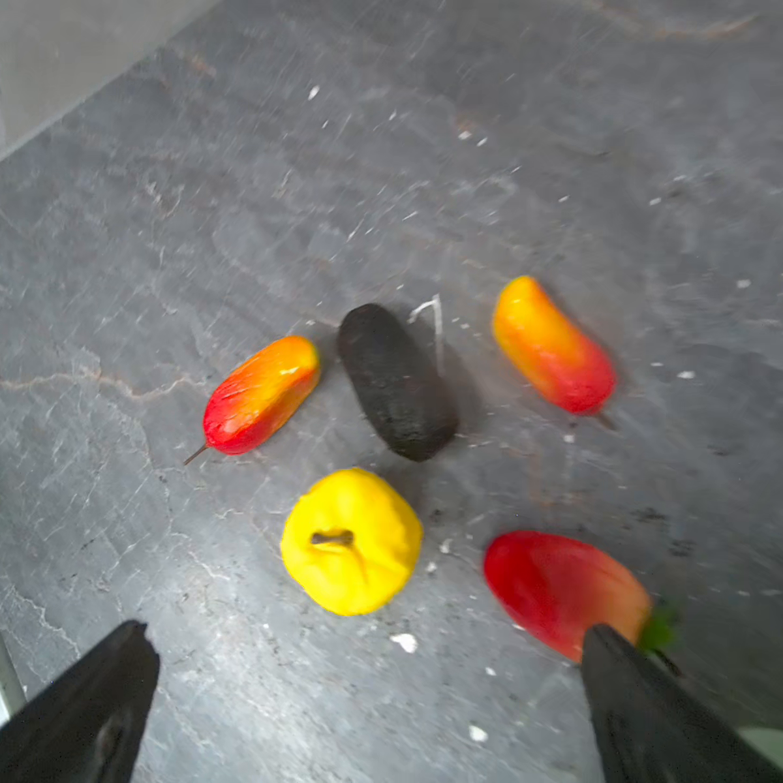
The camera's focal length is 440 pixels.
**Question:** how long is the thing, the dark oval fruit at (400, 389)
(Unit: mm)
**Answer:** 89 millimetres

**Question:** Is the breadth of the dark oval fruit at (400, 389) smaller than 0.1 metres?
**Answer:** yes

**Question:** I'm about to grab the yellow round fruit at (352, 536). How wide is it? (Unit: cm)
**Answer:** 5.9 centimetres

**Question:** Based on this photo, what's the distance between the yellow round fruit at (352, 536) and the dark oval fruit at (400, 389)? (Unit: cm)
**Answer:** 7.2 centimetres

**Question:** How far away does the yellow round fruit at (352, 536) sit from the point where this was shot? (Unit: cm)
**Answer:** 20.0 centimetres

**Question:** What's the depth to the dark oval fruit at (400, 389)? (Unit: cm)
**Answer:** 22.8 centimetres

